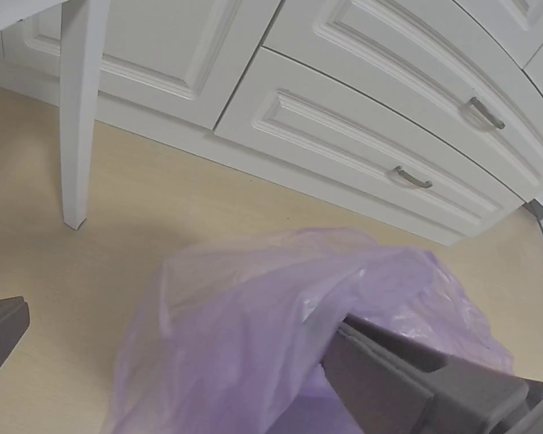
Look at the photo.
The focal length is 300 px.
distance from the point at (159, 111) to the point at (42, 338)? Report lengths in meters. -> About 0.395 m
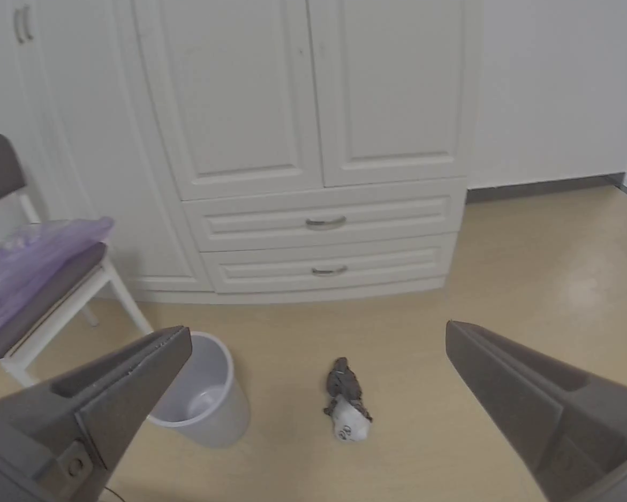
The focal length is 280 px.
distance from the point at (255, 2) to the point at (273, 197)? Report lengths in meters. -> About 0.468 m
